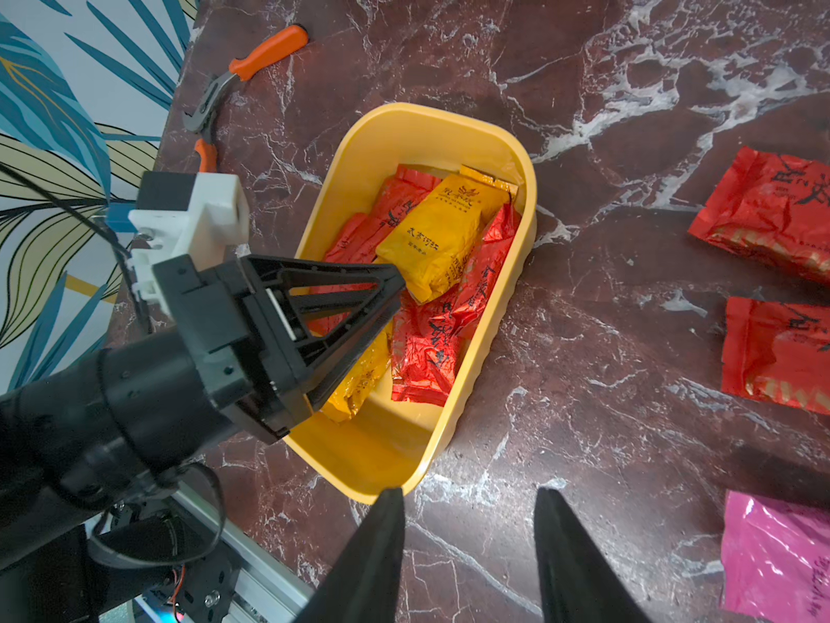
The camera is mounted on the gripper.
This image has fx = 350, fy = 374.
Between the yellow sachet @ (429, 245) and the red sachet @ (792, 213), which has the smaller pixel column number, counting from the image's left edge: the red sachet @ (792, 213) or the yellow sachet @ (429, 245)? -> the yellow sachet
If the image's left-right axis were reversed, which side of the red sachet @ (792, 213) would the yellow sachet @ (429, 245) be on: left or right? -> right
